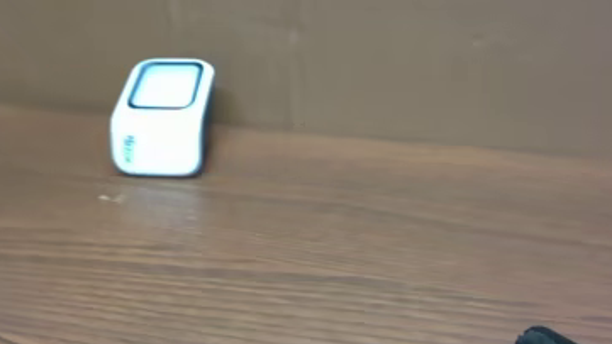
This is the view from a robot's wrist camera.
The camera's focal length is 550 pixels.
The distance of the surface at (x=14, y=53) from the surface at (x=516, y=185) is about 63.4cm.
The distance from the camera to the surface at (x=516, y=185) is 54.0cm.
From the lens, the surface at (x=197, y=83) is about 55.5cm away.
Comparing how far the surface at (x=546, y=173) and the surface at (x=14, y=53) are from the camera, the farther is the surface at (x=14, y=53).
